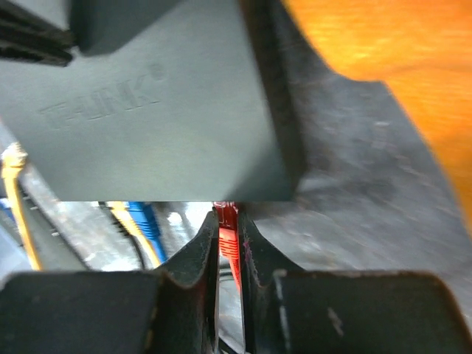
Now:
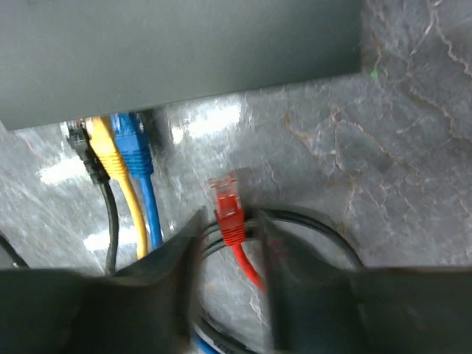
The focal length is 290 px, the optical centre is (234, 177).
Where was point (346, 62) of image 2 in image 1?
[278, 194]
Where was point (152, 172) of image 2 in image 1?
[159, 235]
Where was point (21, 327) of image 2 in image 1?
on the gripper
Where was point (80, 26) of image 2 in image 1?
[88, 145]
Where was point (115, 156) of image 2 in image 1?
[132, 223]
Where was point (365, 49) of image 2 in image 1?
[319, 159]
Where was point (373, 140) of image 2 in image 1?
[340, 231]
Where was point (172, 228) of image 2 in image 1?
hidden
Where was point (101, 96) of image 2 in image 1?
[110, 190]
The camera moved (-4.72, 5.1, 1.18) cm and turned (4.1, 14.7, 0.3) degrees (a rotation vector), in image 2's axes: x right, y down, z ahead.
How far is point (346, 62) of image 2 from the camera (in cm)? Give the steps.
Match in image 1: (278, 194)
Lens distortion: small
With the camera's turn undone = (278, 194) rotated by (-4.1, -14.7, -0.3) degrees = (203, 215)
Disparity in y = 215 - 62 = 153 px
Pixels from centre = 215 - 177 = 38 px
Depth = (focal length * move down - pixels from centre * move ahead) / disparity = (290 * 5.1 - 38 * 1.18) / 153 = (1479 - 44.84) / 153 = 1434.16 / 153 = 9.4 cm
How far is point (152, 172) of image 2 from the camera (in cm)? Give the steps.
Match in image 1: (159, 235)
Lens distortion: small
With the camera's turn undone = (159, 235) rotated by (-4.1, -14.7, -0.3) degrees = (70, 265)
Disparity in y = 265 - 172 = 93 px
Pixels from centre = 265 - 177 = 88 px
Depth = (focal length * move down - pixels from centre * move ahead) / disparity = (290 * 5.1 - 88 * 1.18) / 93 = (1479 - 103.84) / 93 = 1375.16 / 93 = 14.8 cm
